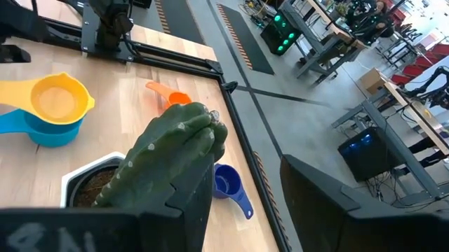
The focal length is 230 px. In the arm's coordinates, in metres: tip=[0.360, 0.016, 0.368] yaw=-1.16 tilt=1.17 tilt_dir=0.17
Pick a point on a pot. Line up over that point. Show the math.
Pot: pixel (75, 178)
Going straight down, the gripper lands: below the picture
Error right in the picture: about -0.097 m
Error up in the picture: about 0.084 m
Picture right, in the arm's axes = (cos(yaw), sin(yaw)) = (cos(-1.16), sin(-1.16)) = (0.399, -0.917)
Picture up, in the arm's axes = (-sin(yaw), cos(yaw)) = (0.917, 0.399)
Move = error right * picture right + error up * picture up = -0.097 * (0.399, -0.917) + 0.084 * (0.917, 0.399) = (0.038, 0.122) m
Goal = tip + move = (0.360, 0.016) + (0.038, 0.122) = (0.398, 0.138) m
Distance to move = sqrt(0.038^2 + 0.122^2) = 0.128 m
Already lined up (within 0.02 m)? 0.128 >= 0.02, so no
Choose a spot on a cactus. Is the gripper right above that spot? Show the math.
Cactus: pixel (184, 135)
Going straight down, the gripper lands: below the picture
Error right in the picture: about -0.019 m
Error up in the picture: about 0.043 m
Picture right, in the arm's axes = (cos(yaw), sin(yaw)) = (cos(-1.16), sin(-1.16)) = (0.399, -0.917)
Picture up, in the arm's axes = (-sin(yaw), cos(yaw)) = (0.917, 0.399)
Move = error right * picture right + error up * picture up = -0.019 * (0.399, -0.917) + 0.043 * (0.917, 0.399) = (0.032, 0.035) m
Goal = tip + move = (0.360, 0.016) + (0.032, 0.035) = (0.392, 0.051) m
Distance to move = sqrt(0.032^2 + 0.035^2) = 0.047 m
Lined up (within 0.02 m)? 0.047 >= 0.02, so no
